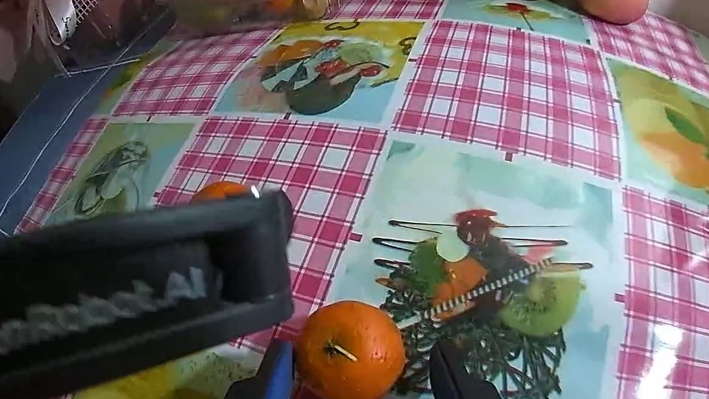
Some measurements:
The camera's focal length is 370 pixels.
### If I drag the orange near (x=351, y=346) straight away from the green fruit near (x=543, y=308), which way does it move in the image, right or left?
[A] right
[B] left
B

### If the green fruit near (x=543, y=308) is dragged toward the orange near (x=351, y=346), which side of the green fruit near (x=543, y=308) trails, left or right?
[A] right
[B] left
A

